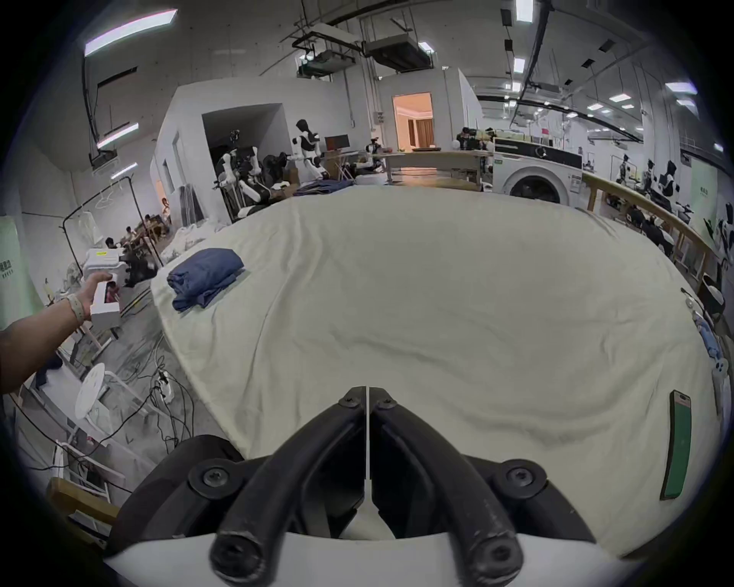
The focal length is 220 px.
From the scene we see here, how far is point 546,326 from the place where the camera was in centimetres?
21.4

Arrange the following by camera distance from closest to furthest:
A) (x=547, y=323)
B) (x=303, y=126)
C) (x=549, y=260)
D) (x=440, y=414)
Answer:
(x=440, y=414) < (x=547, y=323) < (x=549, y=260) < (x=303, y=126)

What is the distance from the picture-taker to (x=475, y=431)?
5.83 inches

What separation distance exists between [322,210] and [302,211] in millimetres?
91

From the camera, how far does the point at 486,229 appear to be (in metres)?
0.46

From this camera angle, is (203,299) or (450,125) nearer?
(203,299)

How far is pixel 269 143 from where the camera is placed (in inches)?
159.96

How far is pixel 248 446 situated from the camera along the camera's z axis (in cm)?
15.5

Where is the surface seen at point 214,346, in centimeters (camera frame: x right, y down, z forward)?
(-22.9, 7.9, 26.8)

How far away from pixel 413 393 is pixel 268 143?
587.8cm

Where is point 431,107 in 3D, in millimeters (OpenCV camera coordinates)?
(1691, -4911, 4161)

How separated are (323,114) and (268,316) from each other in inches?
237.50

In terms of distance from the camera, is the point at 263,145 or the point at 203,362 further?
the point at 263,145

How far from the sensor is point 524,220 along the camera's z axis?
500 millimetres

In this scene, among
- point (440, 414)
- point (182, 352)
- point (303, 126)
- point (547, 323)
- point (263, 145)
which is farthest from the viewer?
point (263, 145)

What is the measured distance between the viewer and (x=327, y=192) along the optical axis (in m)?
1.02

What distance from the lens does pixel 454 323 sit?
249 millimetres

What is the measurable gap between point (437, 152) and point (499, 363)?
1491 mm

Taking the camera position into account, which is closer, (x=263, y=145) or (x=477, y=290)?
(x=477, y=290)

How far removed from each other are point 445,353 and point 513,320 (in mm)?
105

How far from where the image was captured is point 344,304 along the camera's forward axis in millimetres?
306

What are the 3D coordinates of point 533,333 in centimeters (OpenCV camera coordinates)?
(20.1, 4.8, 21.1)

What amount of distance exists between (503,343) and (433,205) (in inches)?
22.04
